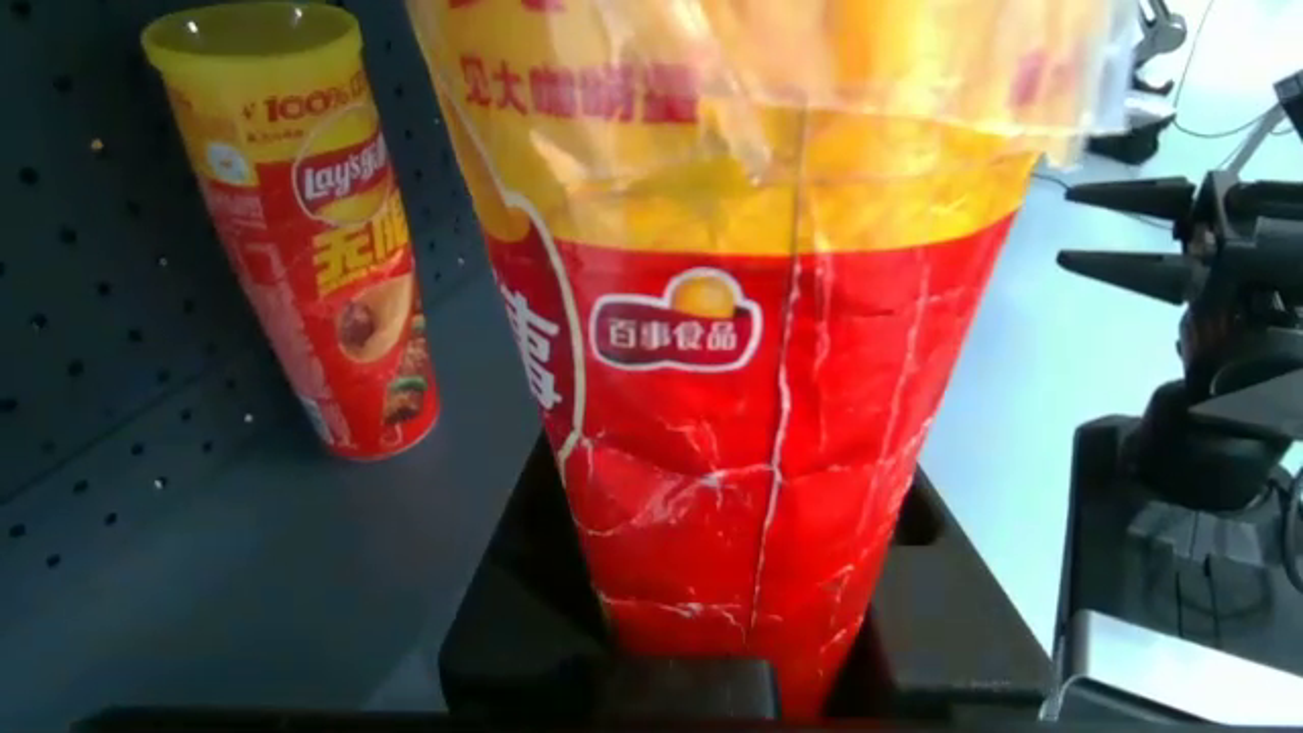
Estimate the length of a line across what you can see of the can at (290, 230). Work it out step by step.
True size ≈ 7.1 cm
Edge pixels: (228, 255), (398, 188)
Size in the image = sqrt((398 - 228)^2 + (255 - 188)^2) = 183 px
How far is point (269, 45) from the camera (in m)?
0.244
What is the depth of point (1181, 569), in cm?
47.7
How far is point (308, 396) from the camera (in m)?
0.312
